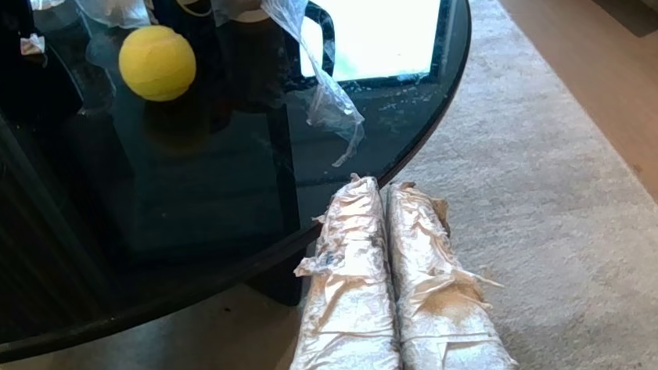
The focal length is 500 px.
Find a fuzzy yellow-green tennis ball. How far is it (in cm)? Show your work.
Location: (154, 55)
Endpoints: (119, 63), (195, 63)
Span in the image = 195 - 119 = 76 px
True span ≈ 6.5 cm
Distance = focal length * true span / span in the image = 500 * 6.5 / 76 = 42.8 cm
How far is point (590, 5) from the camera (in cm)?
142.8
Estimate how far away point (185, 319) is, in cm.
81.5
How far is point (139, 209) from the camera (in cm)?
38.7
